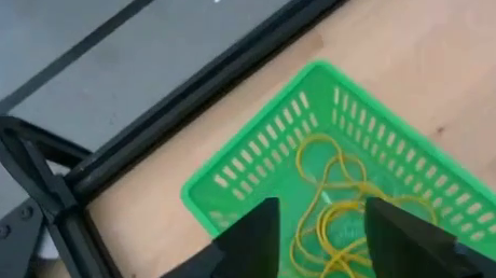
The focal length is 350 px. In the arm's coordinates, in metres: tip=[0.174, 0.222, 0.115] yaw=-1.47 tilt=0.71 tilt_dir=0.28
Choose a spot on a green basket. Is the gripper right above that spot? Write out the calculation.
Green basket: pixel (376, 123)
Where the gripper would land: (336, 252)
Offset right in the image ≈ 0.026 m
Offset up in the image ≈ 0.066 m
Image right, in the arm's axes = (cos(yaw), sin(yaw)) = (cos(-1.47), sin(-1.47)) = (0.101, -0.995)
Image up, in the arm's axes = (-sin(yaw), cos(yaw)) = (0.995, 0.101)
Move = offset right × image right + offset up × image up = 0.026 × (0.101, -0.995) + 0.066 × (0.995, 0.101) = (0.068, -0.019) m
New position = tip + move = (0.174, 0.222) + (0.068, -0.019) = (0.242, 0.203) m
Distance to move = √(0.068² + (-0.019)²) = 0.071 m
Lined up (within 0.02 m)? 0.071 ≥ 0.02, so no
